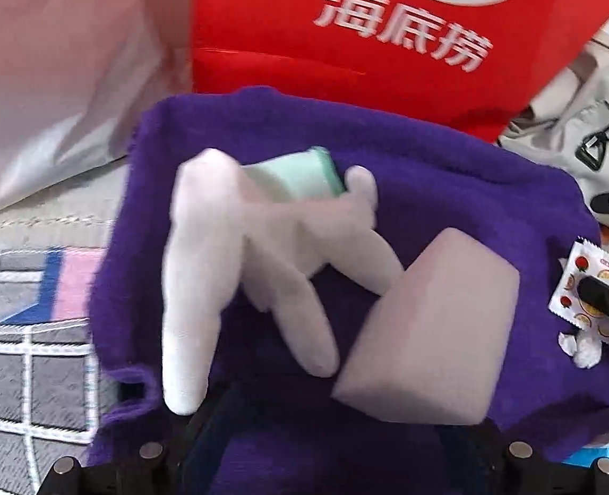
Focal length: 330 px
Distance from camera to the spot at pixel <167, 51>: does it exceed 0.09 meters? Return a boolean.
true
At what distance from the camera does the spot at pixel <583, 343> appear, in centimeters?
16.9 centimeters
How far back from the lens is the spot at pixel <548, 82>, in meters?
0.156 meters
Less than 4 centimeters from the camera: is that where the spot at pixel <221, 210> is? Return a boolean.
false
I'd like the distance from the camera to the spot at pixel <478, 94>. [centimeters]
17.5 centimeters
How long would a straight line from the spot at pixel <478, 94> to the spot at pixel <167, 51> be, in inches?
7.7 inches
